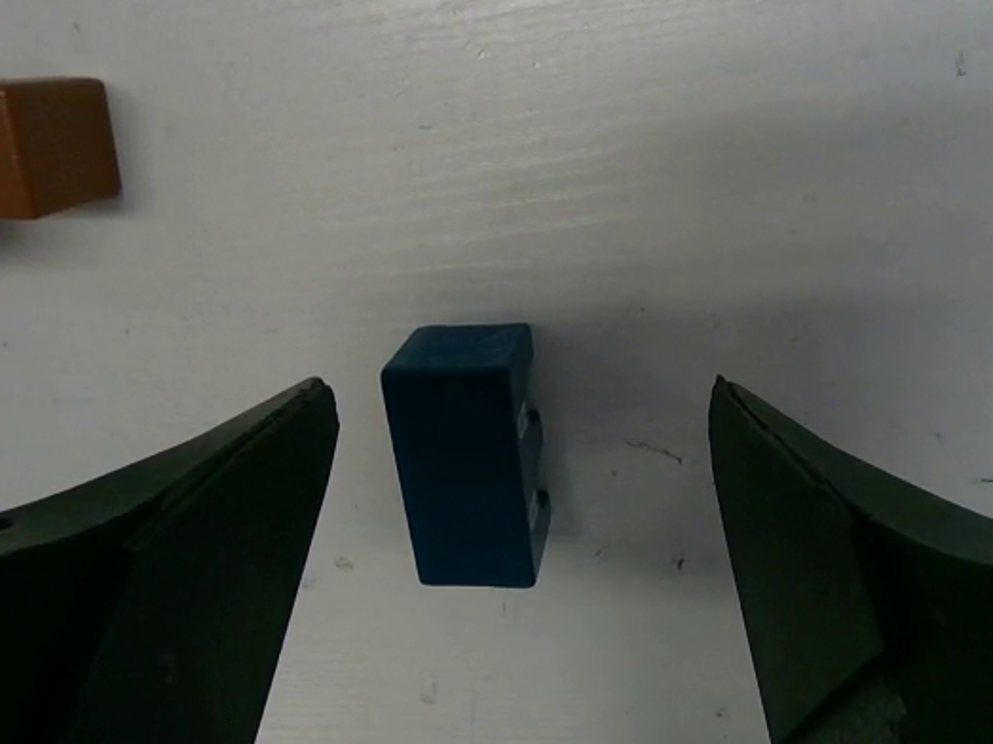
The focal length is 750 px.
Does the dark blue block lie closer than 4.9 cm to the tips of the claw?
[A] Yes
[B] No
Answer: A
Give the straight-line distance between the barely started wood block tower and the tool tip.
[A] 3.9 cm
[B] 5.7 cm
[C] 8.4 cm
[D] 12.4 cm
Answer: D
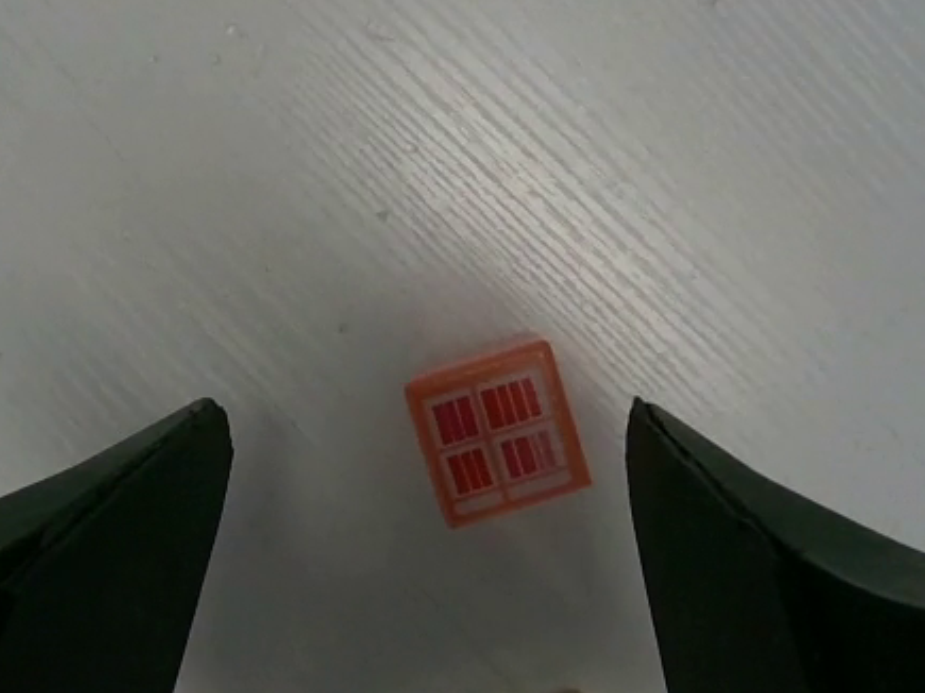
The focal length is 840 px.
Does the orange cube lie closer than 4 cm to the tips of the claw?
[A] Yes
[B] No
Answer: A
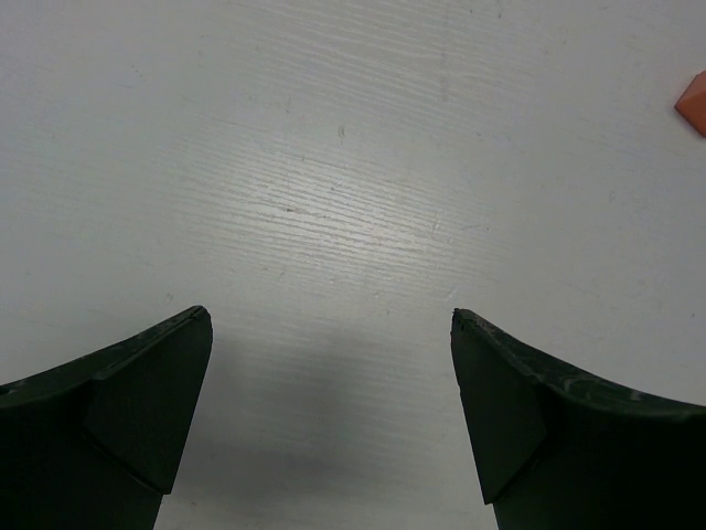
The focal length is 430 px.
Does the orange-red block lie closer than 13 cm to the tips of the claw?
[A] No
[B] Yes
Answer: A
